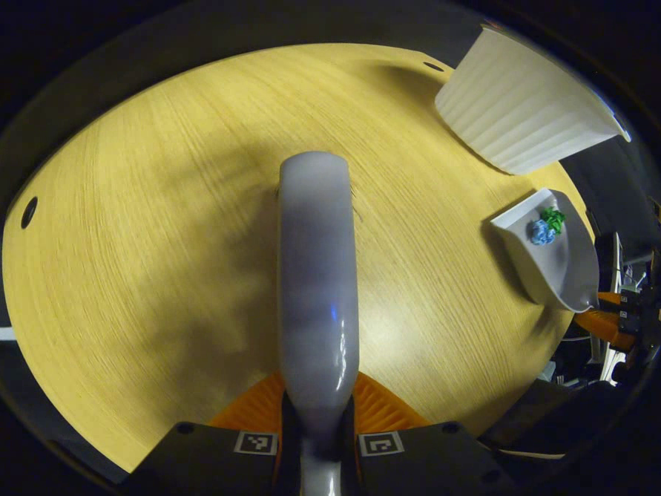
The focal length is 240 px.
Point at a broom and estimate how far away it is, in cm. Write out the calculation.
Location: (319, 289)
Edge pixels: (279, 343), (358, 343)
Size in the image = 358 - 279 = 79 px
Physical size: about 3.6 cm
Depth = focal length * physical size / size in the image = 240 * 3.6 / 79 = 10.9 cm
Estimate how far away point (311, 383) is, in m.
0.09
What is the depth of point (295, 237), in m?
0.11
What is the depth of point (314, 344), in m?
0.10
